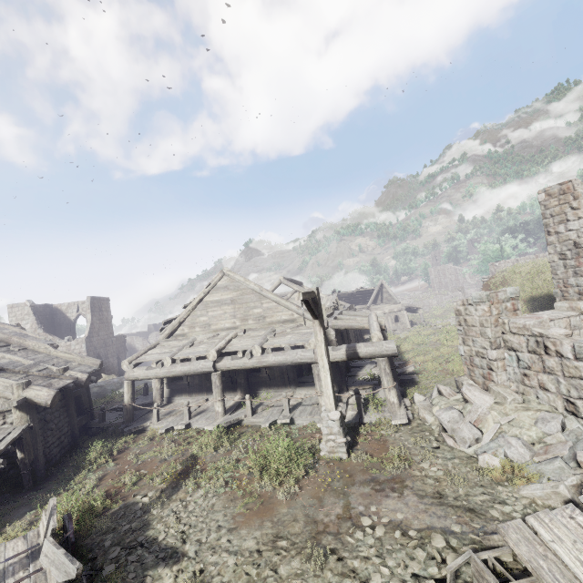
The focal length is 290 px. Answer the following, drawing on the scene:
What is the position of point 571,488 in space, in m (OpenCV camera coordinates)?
(5.35, 3.76, 5.56)

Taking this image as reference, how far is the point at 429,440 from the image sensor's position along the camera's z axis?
8.35 metres

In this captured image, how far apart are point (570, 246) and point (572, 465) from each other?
26.6ft

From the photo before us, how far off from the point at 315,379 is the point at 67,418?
33.6 feet

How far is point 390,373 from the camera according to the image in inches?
402

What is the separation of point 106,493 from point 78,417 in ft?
21.6

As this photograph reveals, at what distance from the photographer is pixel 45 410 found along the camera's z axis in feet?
34.7

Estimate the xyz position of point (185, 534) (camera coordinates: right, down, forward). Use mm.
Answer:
(-2246, 5137, 6168)

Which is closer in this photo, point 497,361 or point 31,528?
point 31,528

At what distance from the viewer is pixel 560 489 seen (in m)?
5.33

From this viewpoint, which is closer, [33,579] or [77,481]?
[33,579]

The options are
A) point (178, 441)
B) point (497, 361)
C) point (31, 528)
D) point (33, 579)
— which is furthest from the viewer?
point (178, 441)

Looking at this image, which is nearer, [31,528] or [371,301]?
[31,528]

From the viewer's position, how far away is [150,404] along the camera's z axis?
14.8 metres

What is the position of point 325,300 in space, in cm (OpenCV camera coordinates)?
(246, 62, 2095)

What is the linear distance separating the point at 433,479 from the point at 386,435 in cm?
230

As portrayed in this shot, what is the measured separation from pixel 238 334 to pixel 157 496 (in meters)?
7.09

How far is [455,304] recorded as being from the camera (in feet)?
32.4

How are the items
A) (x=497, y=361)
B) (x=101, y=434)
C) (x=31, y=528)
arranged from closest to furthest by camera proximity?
(x=31, y=528) < (x=497, y=361) < (x=101, y=434)

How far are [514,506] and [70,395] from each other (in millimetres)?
14958

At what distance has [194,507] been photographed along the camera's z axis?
696 centimetres

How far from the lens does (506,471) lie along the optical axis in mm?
6504

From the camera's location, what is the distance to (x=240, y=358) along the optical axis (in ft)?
38.8
